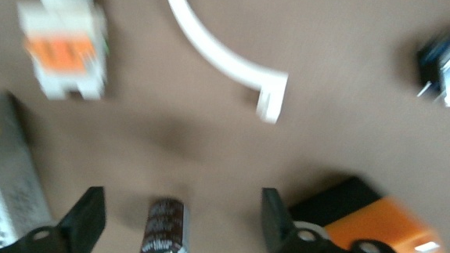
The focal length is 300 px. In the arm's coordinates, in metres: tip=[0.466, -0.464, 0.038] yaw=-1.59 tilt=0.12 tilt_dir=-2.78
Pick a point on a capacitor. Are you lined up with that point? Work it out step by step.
Capacitor: pixel (164, 240)
Spot straight below the gripper: (183, 171)
Offset right in the picture ≈ -0.012 m
Offset up in the picture ≈ -0.021 m
Picture right, in the arm's axes = (cos(yaw), sin(yaw)) = (cos(-1.59), sin(-1.59)) = (-0.019, -1.000)
Picture up, in the arm's axes = (-sin(yaw), cos(yaw)) = (1.000, -0.019)
Move = offset right × picture right + offset up × picture up = -0.012 × (-0.019, -1.000) + (-0.021) × (1.000, -0.019) = (-0.021, 0.012) m
New position = tip + move = (0.466, -0.464) + (-0.021, 0.012) = (0.445, -0.452) m
Length of the move = √((-0.021)² + 0.012²) = 0.024 m
Lined up (within 0.02 m)? 0.024 ≥ 0.02, so no
